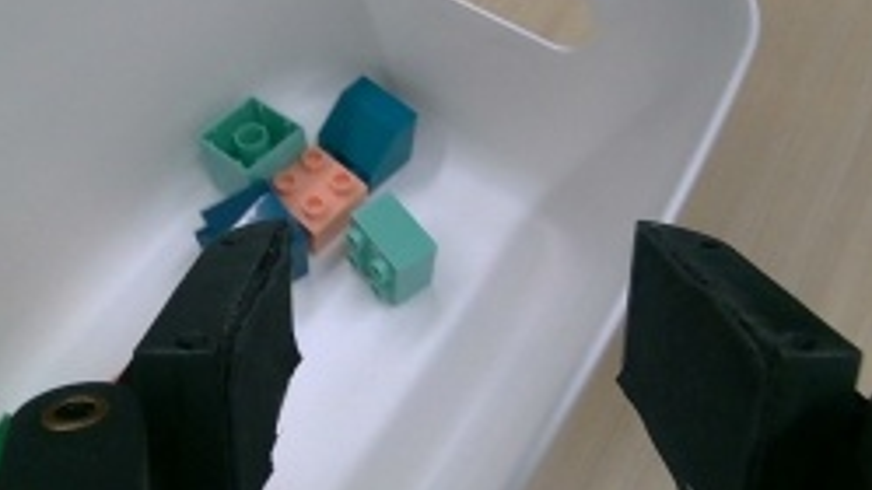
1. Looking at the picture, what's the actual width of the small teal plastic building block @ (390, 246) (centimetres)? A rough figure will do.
3 centimetres
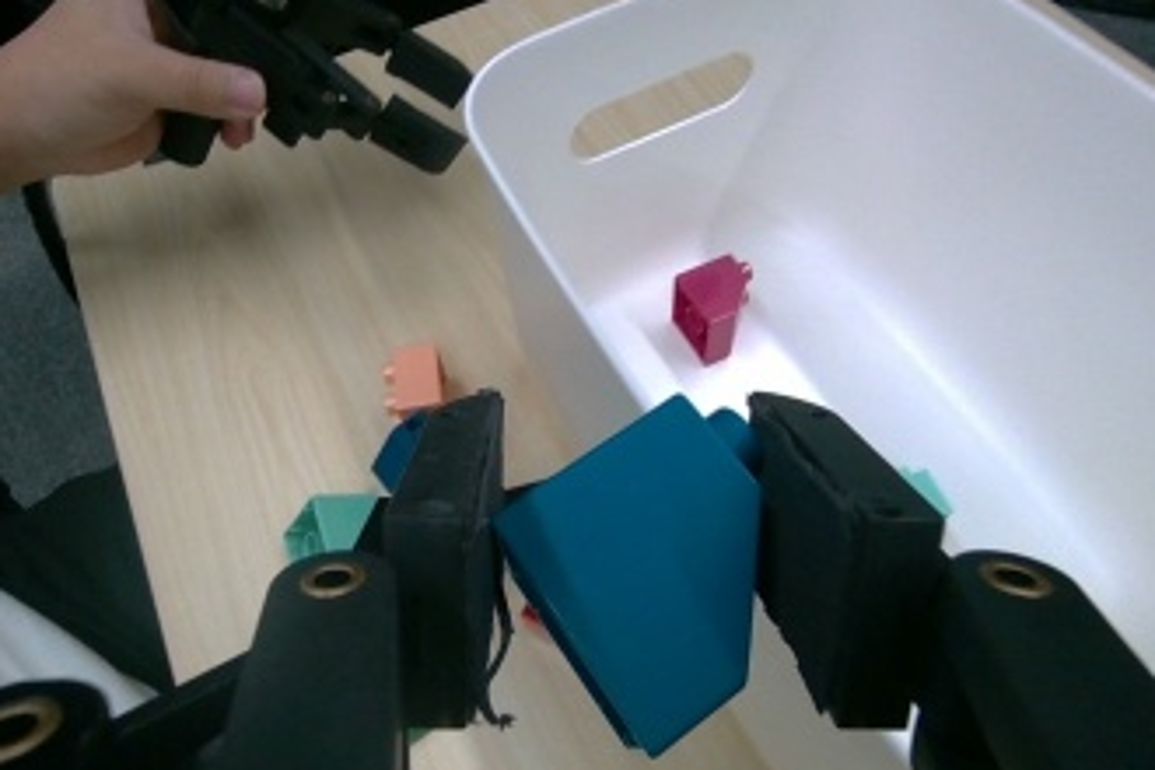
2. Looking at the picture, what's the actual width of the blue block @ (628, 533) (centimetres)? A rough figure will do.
3 centimetres
